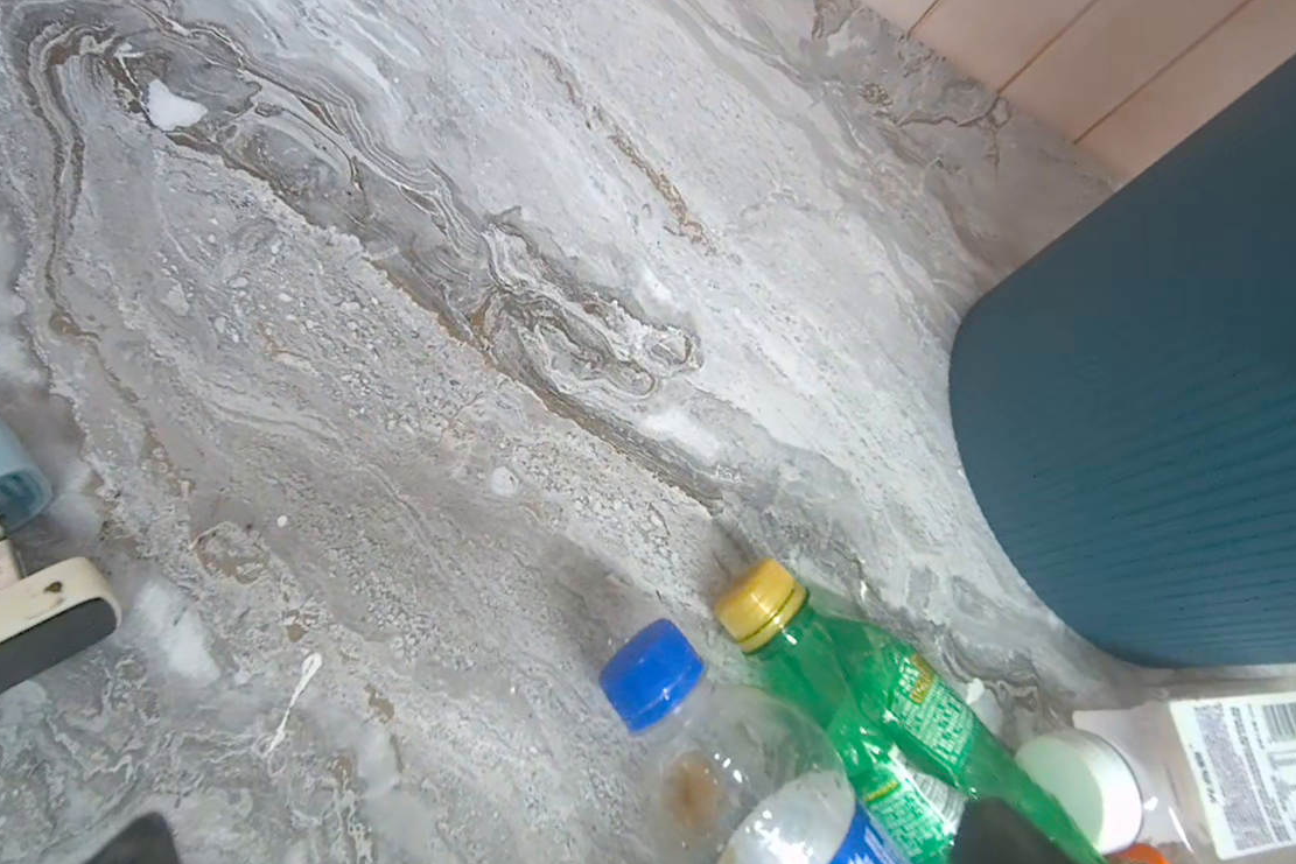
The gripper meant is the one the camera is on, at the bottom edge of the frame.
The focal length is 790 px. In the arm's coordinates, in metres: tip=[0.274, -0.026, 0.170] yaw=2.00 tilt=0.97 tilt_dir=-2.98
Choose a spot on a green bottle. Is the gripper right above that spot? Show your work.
Green bottle: pixel (919, 752)
Where the gripper would land: (364, 835)
Gap right in the image ≈ 0.181 m
Gap up in the image ≈ 0.021 m
Image right, in the arm's axes = (cos(yaw), sin(yaw)) = (cos(2.00), sin(2.00)) = (-0.416, 0.909)
Image up, in the arm's axes = (-sin(yaw), cos(yaw)) = (-0.909, -0.416)
Move = gap right × image right + gap up × image up = 0.181 × (-0.416, 0.909) + 0.021 × (-0.909, -0.416) = (-0.094, 0.156) m
Goal = tip + move = (0.274, -0.026) + (-0.094, 0.156) = (0.180, 0.130) m
Distance to move = √((-0.094)² + 0.156²) = 0.182 m
Lined up (within 0.02 m)? 0.182 ≥ 0.02, so no
